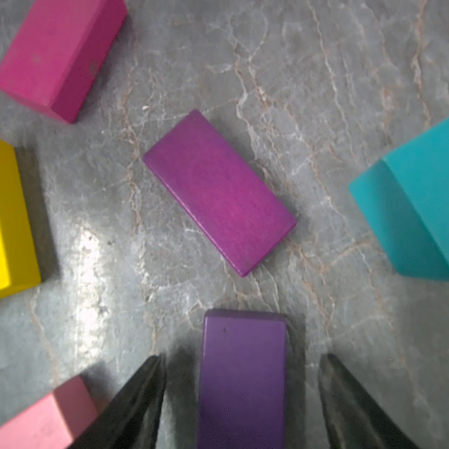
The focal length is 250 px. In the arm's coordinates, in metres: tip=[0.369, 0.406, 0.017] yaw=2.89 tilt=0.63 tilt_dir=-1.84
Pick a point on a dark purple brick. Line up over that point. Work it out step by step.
Dark purple brick: pixel (243, 381)
Where the gripper would land: (243, 367)
Error right in the image ≈ 0.000 m
Error up in the image ≈ -0.001 m
Image right, in the arm's axes = (cos(yaw), sin(yaw)) = (cos(2.89), sin(2.89)) = (-0.969, 0.249)
Image up, in the arm's axes = (-sin(yaw), cos(yaw)) = (-0.249, -0.969)
Move = error right × image right + error up × image up = 0.000 × (-0.969, 0.249) + (-0.001) × (-0.249, -0.969) = (0.000, 0.001) m
Goal = tip + move = (0.369, 0.406) + (0.000, 0.001) = (0.369, 0.407) m
Length of the move = √(0.000² + 0.001²) = 0.001 m
Already lined up (within 0.02 m)? 0.001 < 0.02, so yes
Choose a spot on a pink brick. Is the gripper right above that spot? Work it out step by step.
Pink brick: pixel (46, 419)
Where the gripper would land: (243, 367)
Error right in the image ≈ -0.067 m
Error up in the image ≈ -0.014 m
Image right, in the arm's axes = (cos(yaw), sin(yaw)) = (cos(2.89), sin(2.89)) = (-0.969, 0.249)
Image up, in the arm's axes = (-sin(yaw), cos(yaw)) = (-0.249, -0.969)
Move = error right × image right + error up × image up = -0.067 × (-0.969, 0.249) + (-0.014) × (-0.249, -0.969) = (0.068, -0.003) m
Goal = tip + move = (0.369, 0.406) + (0.068, -0.003) = (0.437, 0.403) m
Length of the move = √(0.068² + (-0.003)²) = 0.068 m
Lined up (within 0.02 m)? 0.068 ≥ 0.02, so no
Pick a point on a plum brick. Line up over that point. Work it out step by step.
Plum brick: pixel (219, 191)
Where the gripper would land: (243, 367)
Error right in the image ≈ -0.009 m
Error up in the image ≈ 0.061 m
Image right, in the arm's axes = (cos(yaw), sin(yaw)) = (cos(2.89), sin(2.89)) = (-0.969, 0.249)
Image up, in the arm's axes = (-sin(yaw), cos(yaw)) = (-0.249, -0.969)
Move = error right × image right + error up × image up = -0.009 × (-0.969, 0.249) + 0.061 × (-0.249, -0.969) = (-0.006, -0.061) m
Goal = tip + move = (0.369, 0.406) + (-0.006, -0.061) = (0.363, 0.345) m
Length of the move = √((-0.006)² + (-0.061)²) = 0.061 m
Already lined up (within 0.02 m)? 0.061 ≥ 0.02, so no
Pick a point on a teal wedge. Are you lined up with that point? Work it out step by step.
Teal wedge: pixel (427, 194)
Where the gripper would land: (243, 367)
Error right in the image ≈ 0.057 m
Error up in the image ≈ 0.056 m
Image right, in the arm's axes = (cos(yaw), sin(yaw)) = (cos(2.89), sin(2.89)) = (-0.969, 0.249)
Image up, in the arm's axes = (-sin(yaw), cos(yaw)) = (-0.249, -0.969)
Move = error right × image right + error up × image up = 0.057 × (-0.969, 0.249) + 0.056 × (-0.249, -0.969) = (-0.069, -0.040) m
Goal = tip + move = (0.369, 0.406) + (-0.069, -0.040) = (0.300, 0.366) m
Length of the move = √((-0.069)² + (-0.040)²) = 0.080 m
Lined up (within 0.02 m)? 0.080 ≥ 0.02, so no
